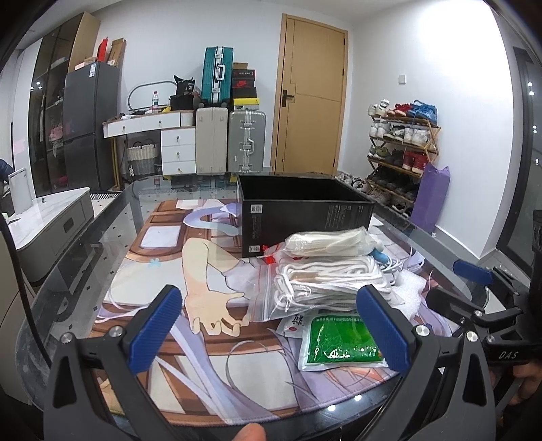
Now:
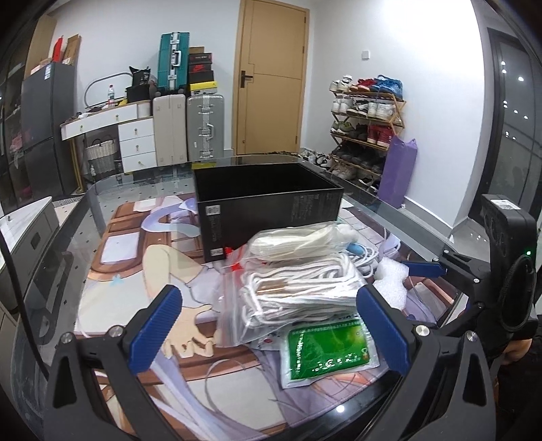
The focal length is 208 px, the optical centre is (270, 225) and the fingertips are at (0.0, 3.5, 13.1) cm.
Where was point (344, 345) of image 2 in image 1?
[361, 338]
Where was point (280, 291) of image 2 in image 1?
[311, 281]
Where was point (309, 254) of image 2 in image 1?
[339, 252]
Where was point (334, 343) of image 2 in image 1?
[353, 335]
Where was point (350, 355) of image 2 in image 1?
[366, 349]
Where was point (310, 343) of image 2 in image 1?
[331, 332]
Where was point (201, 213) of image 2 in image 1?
[244, 210]
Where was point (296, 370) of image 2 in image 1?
[314, 354]
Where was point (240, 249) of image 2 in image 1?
[277, 246]
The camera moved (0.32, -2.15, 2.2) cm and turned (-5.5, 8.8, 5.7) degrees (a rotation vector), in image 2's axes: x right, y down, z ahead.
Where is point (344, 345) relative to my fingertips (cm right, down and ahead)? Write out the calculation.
Same point in image 1: (361, 338)
Lens distortion: large, but it mostly cancels out here
With the camera's turn undone = (361, 338) rotated by (5.5, -8.8, -5.7) degrees = (331, 301)
Shift in y = 301 - 345 = -44 px
Pixels from centre = 301 - 225 = 76 px
Depth = (focal length × move down - pixels from centre × move ahead) / shift = (208 × (-2.15) - 76 × 2.2) / (-44) = (-447.2 - 167.2) / (-44) = -614.4 / (-44) = 14.0 cm
Right of the camera ≈ 5.9 cm
Down from the camera ≈ 9.6 cm
From the fingertips = (right, down, depth) - fingertips = (5.9, 9.6, 14.0) - (0.0, 3.5, 13.1) = (5.9, 6.1, 0.9) cm
Between the fingers? no
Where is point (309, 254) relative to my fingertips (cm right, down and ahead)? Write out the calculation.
Same point in image 1: (339, 252)
Lens distortion: small
With the camera's turn undone = (339, 252) rotated by (5.5, -8.8, -5.7) degrees = (306, 226)
Shift in y = 226 - 254 = -28 px
Pixels from centre = 226 - 225 = 1 px
Depth = (focal length × move down - pixels from centre × move ahead) / shift = (208 × (-2.15) - 1 × 2.2) / (-28) = (-447.2 - 2.2) / (-28) = -449.4 / (-28) = 16.1 cm
Right of the camera = (x - centre x) × depth / focal length = (309 - 270) × 16.1 / 208 = 3.0 cm
Down from the camera = (y - centre y) × depth / focal length = (254 - 225) × 16.1 / 208 = 2.2 cm
From the fingertips = (right, down, depth) - fingertips = (3.0, 2.2, 16.1) - (0.0, 3.5, 13.1) = (3.0, -1.3, 3.0) cm
Between the fingers? no
